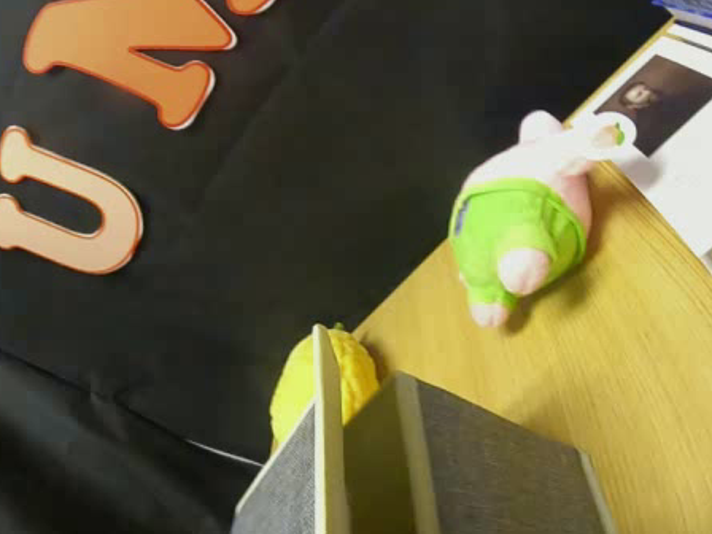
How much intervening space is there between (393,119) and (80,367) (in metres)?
0.860

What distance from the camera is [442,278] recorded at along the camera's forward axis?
656mm

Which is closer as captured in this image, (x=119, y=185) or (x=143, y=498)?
(x=119, y=185)

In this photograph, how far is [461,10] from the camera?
57.3cm

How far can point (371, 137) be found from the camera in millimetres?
696

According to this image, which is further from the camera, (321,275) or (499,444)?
(321,275)

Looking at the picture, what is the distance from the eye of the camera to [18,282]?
86.1 centimetres

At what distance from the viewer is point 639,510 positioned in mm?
247

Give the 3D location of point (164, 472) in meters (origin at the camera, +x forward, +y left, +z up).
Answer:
(0.947, 0.398, -0.480)

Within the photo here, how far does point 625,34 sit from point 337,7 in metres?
0.369

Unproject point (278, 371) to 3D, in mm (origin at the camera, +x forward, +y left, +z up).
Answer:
(993, 151, -232)

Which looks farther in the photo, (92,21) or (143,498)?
(143,498)

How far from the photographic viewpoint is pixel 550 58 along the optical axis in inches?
23.53

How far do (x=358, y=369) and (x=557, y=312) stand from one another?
0.255 meters

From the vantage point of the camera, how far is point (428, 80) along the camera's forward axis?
0.640 m

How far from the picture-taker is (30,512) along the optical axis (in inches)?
29.32

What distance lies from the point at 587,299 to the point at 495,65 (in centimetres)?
39.1

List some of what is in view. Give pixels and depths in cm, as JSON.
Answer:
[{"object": "grey storage box", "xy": [512, 533], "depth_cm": 19.6}, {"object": "plush toy", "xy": [522, 215], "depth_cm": 37.4}]
